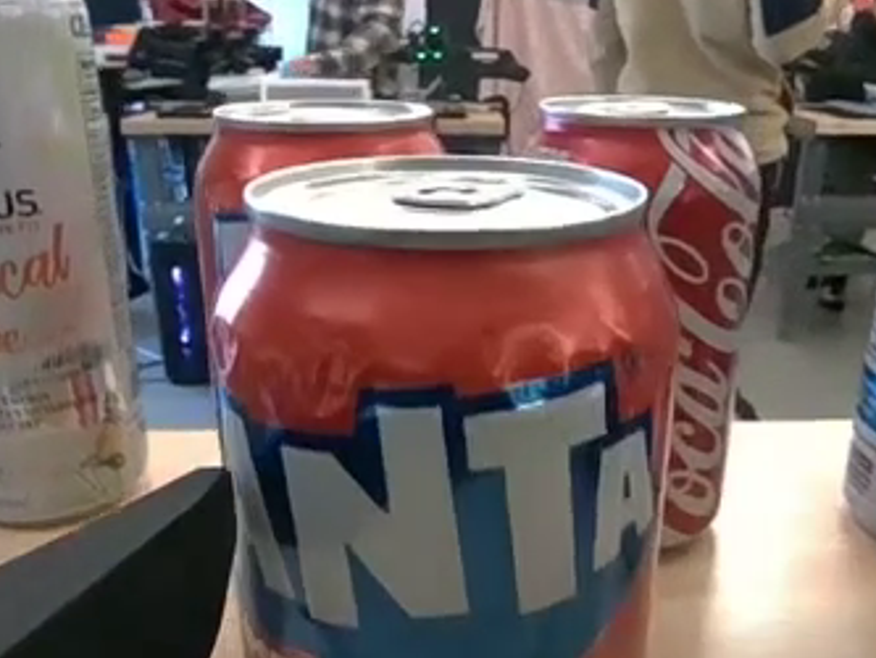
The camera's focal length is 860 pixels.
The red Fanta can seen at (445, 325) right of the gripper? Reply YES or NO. NO
